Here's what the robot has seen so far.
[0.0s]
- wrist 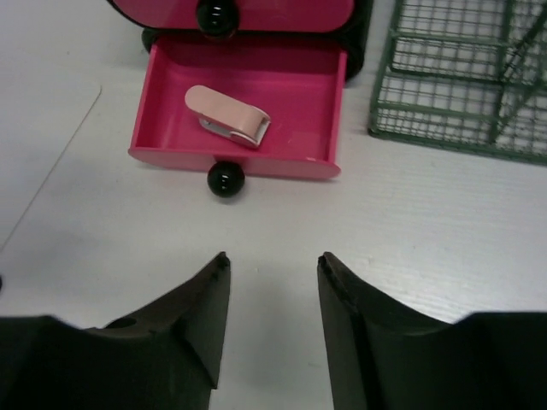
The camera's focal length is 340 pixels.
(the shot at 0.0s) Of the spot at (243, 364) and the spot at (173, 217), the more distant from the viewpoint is the spot at (173, 217).
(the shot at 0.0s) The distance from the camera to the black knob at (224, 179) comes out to 25.9 cm.
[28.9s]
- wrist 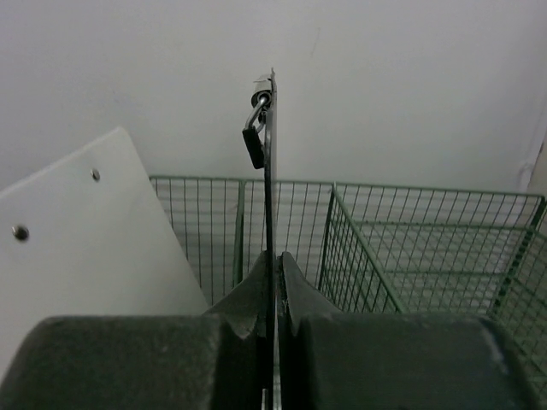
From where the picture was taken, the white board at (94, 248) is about 19.5 cm away.
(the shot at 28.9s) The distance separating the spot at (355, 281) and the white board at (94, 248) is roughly 17.4 cm.
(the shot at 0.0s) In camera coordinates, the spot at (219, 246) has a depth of 28.1 cm.
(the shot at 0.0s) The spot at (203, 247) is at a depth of 28.3 cm.
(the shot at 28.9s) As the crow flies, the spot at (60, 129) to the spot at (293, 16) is 22.0 cm.
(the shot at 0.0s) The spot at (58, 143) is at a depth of 34.3 cm.
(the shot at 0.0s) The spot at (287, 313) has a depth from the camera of 25.6 cm.
